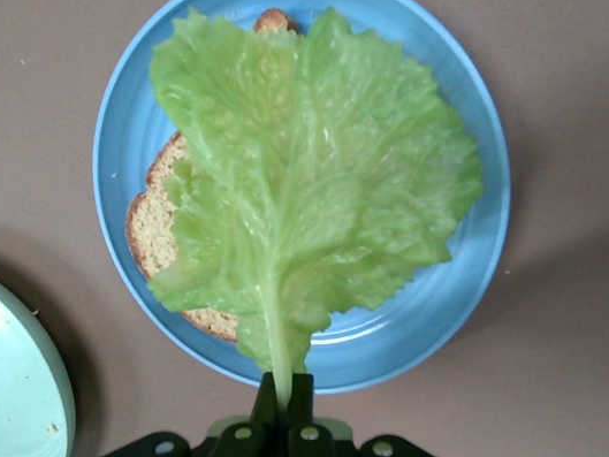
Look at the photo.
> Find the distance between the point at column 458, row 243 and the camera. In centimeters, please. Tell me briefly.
Approximately 20 cm.
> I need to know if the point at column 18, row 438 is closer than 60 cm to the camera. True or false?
true
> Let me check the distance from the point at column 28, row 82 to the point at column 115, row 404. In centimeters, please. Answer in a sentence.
I get 22 cm.
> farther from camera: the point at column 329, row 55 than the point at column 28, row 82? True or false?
false
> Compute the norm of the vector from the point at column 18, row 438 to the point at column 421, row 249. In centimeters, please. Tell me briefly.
Around 35 cm.
